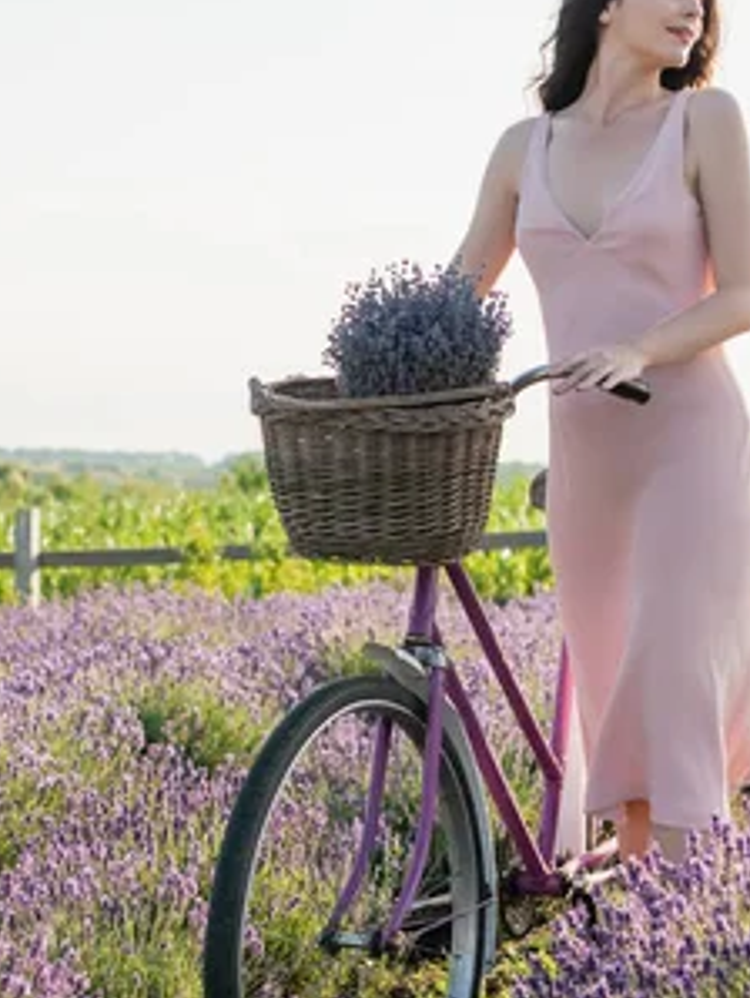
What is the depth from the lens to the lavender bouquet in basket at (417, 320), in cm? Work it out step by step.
Opposite edges: (330, 328), (512, 328)
Real size across the line of sight ≈ 29.5 cm
Size in the image = 512 - 330 = 182 px
Focal length ≈ 1980 px
Depth = focal length · real size / size in the image = 1980 · 29.5 / 182 = 320.9 cm
